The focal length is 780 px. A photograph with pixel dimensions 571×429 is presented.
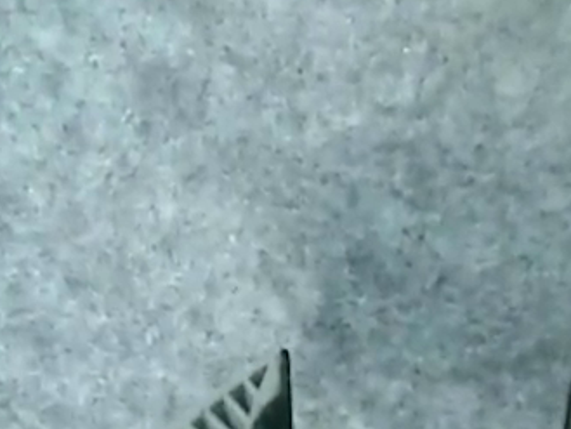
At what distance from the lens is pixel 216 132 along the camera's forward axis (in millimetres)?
124

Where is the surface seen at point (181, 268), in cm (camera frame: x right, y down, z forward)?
(-1.7, 0.9, 13.0)

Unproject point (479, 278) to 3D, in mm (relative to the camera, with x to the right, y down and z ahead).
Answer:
(30, 10, 119)

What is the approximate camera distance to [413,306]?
0.122 m

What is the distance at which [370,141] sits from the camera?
0.119 m

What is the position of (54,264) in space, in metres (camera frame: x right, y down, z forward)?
(-0.038, 0.009, 0.134)

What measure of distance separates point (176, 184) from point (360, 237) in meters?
0.030

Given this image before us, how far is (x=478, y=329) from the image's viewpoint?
0.120 metres

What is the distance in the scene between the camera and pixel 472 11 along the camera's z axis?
11.4 cm

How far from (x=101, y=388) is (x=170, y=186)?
0.038 metres

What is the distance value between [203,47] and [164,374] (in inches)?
2.12

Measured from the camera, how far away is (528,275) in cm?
11.7

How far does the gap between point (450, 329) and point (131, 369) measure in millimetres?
54

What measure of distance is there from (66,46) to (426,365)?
74 mm

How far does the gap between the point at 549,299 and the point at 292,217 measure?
1.65 inches

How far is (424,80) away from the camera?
11.7 cm

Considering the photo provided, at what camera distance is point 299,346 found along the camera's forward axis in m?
0.127

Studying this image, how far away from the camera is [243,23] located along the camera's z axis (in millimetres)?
121
